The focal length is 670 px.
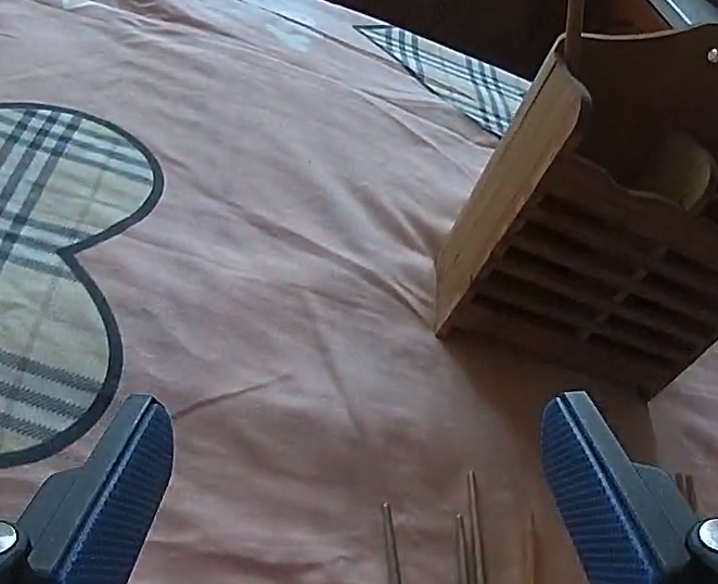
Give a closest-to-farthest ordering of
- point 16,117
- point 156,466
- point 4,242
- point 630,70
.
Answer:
point 156,466 < point 4,242 < point 630,70 < point 16,117

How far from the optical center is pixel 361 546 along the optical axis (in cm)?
23.8

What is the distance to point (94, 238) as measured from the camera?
11.09 inches

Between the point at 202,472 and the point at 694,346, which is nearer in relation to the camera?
the point at 202,472

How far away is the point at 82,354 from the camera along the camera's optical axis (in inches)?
9.51

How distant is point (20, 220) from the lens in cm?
27.0

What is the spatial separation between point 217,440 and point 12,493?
80 mm

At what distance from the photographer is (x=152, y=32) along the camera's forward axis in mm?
408

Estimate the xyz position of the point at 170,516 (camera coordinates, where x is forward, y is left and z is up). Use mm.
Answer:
(216, 65, -78)

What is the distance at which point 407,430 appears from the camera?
0.925 feet

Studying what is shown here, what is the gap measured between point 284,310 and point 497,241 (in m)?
0.10

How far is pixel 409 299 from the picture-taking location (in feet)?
1.11

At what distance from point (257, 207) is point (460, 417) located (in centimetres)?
14.6

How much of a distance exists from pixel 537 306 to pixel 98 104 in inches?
10.21

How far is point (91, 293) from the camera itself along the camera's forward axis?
261 mm

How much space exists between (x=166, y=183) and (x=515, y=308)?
0.604 feet

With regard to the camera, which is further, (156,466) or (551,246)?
(551,246)

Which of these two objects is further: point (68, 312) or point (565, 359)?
point (565, 359)

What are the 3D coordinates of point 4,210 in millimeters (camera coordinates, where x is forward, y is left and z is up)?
(270, 160, 34)

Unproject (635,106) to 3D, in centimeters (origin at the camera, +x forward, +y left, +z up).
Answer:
(29.4, -13.4, 8.7)

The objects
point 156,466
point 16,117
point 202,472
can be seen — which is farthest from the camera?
point 16,117

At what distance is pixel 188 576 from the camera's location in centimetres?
20.5

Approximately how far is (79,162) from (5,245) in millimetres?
69
